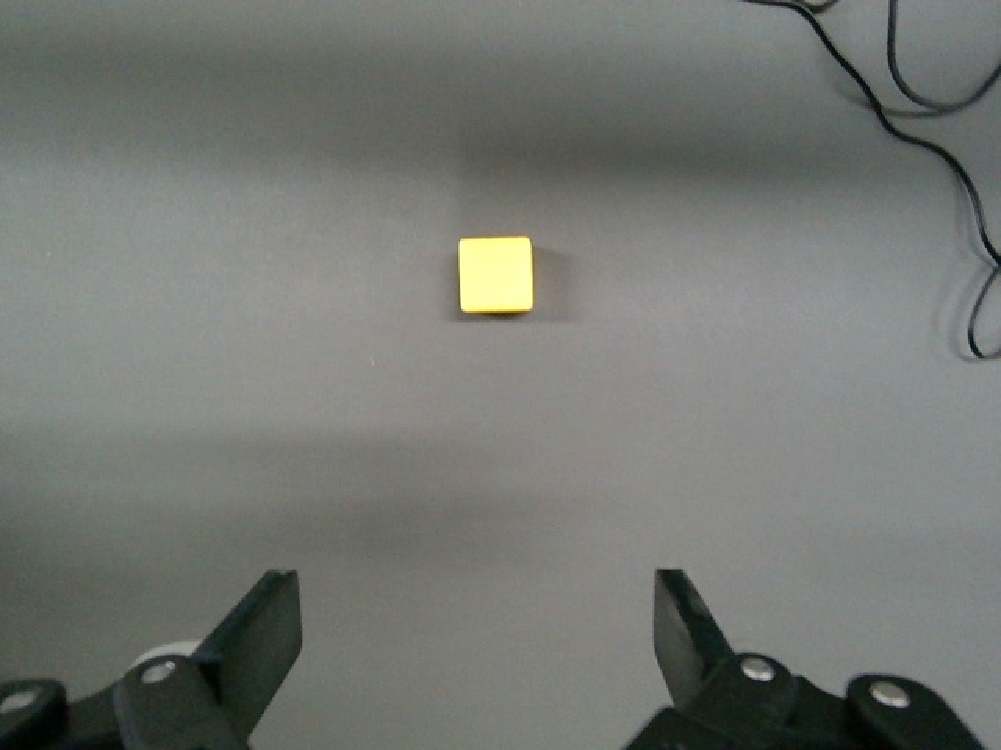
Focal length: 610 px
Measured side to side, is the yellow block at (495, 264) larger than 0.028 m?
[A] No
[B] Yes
B
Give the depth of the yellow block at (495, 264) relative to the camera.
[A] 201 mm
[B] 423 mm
B
